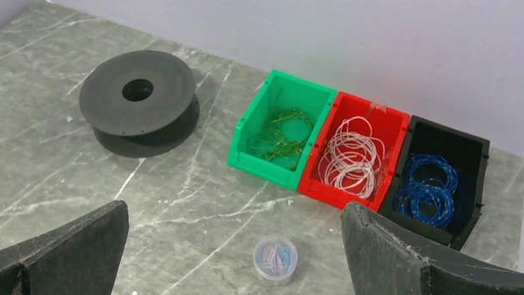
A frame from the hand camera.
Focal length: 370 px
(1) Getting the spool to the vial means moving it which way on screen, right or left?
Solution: right
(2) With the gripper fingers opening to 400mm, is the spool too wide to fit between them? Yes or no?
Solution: no
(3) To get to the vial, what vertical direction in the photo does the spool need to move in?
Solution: down
